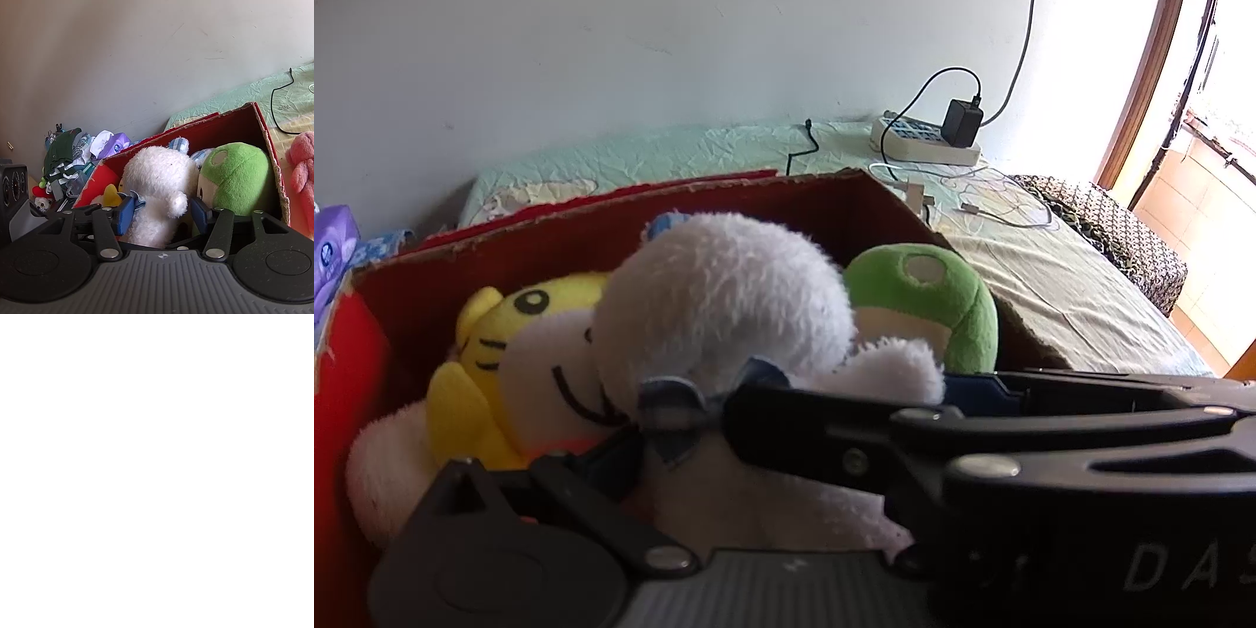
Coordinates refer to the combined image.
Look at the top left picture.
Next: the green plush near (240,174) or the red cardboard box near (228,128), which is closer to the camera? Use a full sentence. Between the green plush near (240,174) and the red cardboard box near (228,128), the one closer to the camera is the green plush.
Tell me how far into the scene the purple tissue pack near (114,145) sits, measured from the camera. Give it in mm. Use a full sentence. The purple tissue pack near (114,145) is at a depth of 675 millimetres.
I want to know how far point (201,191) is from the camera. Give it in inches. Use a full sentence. Point (201,191) appears at a camera distance of 5.2 inches.
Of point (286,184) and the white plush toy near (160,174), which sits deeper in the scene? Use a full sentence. Ranking point (286,184) and the white plush toy near (160,174) by depth, the farther comes out as point (286,184).
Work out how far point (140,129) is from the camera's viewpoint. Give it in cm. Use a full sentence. Seen from the camera, point (140,129) lies at a depth of 78.0 centimetres.
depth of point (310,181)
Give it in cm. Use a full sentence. Measured from the camera, point (310,181) is 16.3 centimetres away.
